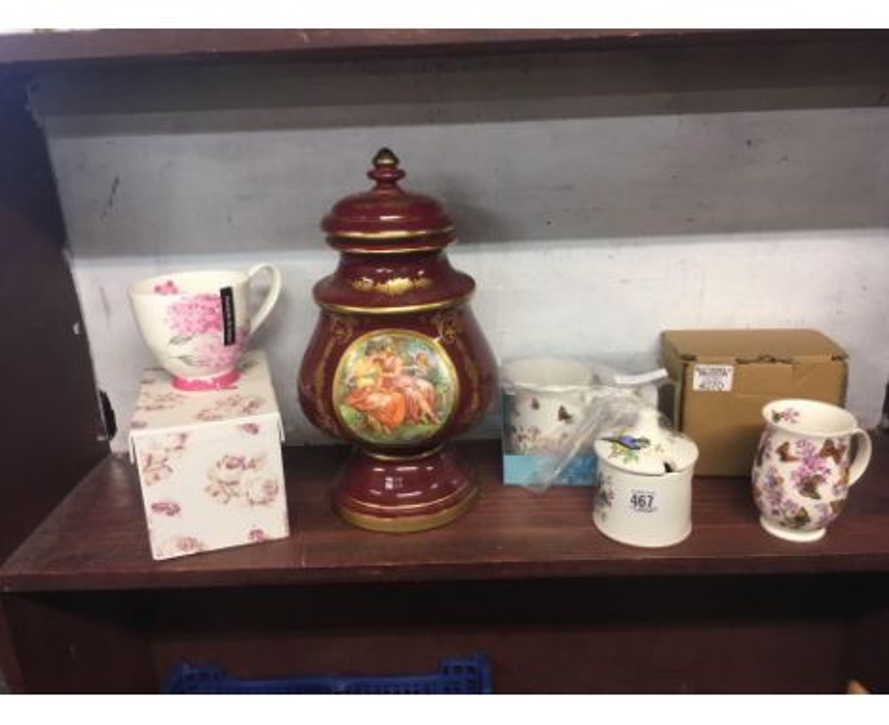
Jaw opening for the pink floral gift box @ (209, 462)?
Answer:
0.116 metres.
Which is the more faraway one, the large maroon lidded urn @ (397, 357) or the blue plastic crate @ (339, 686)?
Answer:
The blue plastic crate.
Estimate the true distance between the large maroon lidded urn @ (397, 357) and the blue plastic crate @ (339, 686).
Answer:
0.385 metres.
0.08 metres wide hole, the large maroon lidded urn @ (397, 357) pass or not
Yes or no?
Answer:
No.
